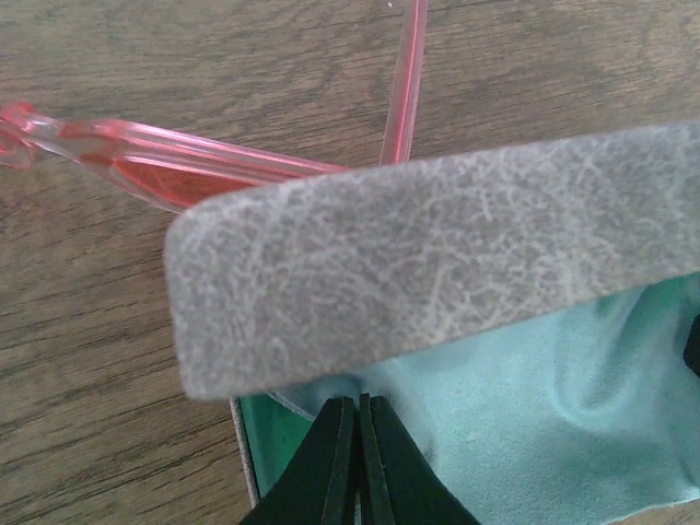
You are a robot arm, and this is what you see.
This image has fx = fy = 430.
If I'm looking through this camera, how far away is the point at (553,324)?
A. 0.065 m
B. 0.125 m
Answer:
B.
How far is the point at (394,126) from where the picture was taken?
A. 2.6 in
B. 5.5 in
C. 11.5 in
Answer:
B.
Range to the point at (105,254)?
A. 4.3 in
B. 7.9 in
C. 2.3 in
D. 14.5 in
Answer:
A.
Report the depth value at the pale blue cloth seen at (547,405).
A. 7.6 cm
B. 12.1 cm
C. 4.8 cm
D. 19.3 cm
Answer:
B.
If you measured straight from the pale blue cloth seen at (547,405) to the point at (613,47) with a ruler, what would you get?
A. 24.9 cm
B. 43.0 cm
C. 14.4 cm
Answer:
C.
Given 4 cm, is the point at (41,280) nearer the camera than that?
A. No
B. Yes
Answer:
A.
